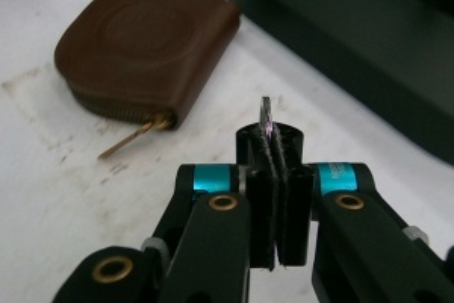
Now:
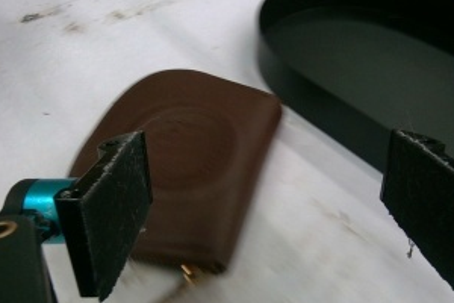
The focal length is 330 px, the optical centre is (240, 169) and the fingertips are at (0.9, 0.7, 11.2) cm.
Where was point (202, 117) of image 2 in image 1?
[167, 12]
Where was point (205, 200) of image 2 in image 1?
[164, 68]
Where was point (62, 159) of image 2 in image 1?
[51, 48]
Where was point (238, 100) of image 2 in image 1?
[199, 2]
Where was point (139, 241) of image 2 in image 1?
[110, 92]
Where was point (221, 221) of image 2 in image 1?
[177, 83]
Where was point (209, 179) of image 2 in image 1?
[169, 54]
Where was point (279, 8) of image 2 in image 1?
out of view
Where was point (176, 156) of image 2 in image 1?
[143, 37]
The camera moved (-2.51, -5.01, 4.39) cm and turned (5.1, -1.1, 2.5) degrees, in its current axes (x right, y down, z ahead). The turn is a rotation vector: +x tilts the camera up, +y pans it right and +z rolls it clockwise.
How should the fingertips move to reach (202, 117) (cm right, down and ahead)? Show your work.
Match in image 1: (167, 12)
Lens distortion: small
Without the rotation = (167, 12) rotated by (-5.1, 1.1, -2.5) degrees = (170, 50)
Parallax in y = 50 - 117 = -67 px
Pixels from centre = 50 - 169 = -119 px
Depth = (focal length * move down - pixels from centre * move ahead) / parallax = (330 * (-5.01) - (-119) * 4.39) / (-67) = (-1653.3 - (-522.41)) / (-67) = -1130.89 / (-67) = 16.9 cm
Right of the camera = (x - centre x) * depth / focal length = (202 - 240) * 16.9 / 330 = -1.9 cm
Down from the camera = (y - centre y) * depth / focal length = (117 - 169) * 16.9 / 330 = -2.7 cm
Offset = (right, down, depth) - fingertips = (-1.9, -2.7, 16.9) - (0.9, 0.7, 11.2) = (-2.8, -3.4, 5.7) cm
Between the fingers? no
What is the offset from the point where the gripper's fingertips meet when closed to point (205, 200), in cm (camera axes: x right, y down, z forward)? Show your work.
Match in image 1: (164, 68)
Lens distortion: small
Without the rotation = (164, 68) rotated by (-5.1, 1.1, -2.5) degrees = (169, 103)
Parallax in y = 103 - 200 = -97 px
Pixels from centre = 103 - 169 = -66 px
Depth = (focal length * move down - pixels from centre * move ahead) / parallax = (330 * (-5.01) - (-66) * 4.39) / (-97) = (-1653.3 - (-289.74)) / (-97) = -1363.56 / (-97) = 14.1 cm
Right of the camera = (x - centre x) * depth / focal length = (205 - 240) * 14.1 / 330 = -1.5 cm
Down from the camera = (y - centre y) * depth / focal length = (200 - 169) * 14.1 / 330 = 1.3 cm
Offset = (right, down, depth) - fingertips = (-1.5, 1.3, 14.1) - (0.9, 0.7, 11.2) = (-2.4, 0.6, 2.9) cm
Between the fingers? no
